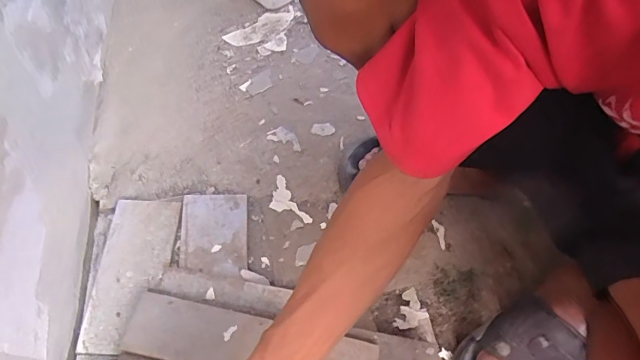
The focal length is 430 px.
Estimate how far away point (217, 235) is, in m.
0.572
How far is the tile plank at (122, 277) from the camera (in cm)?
55.1
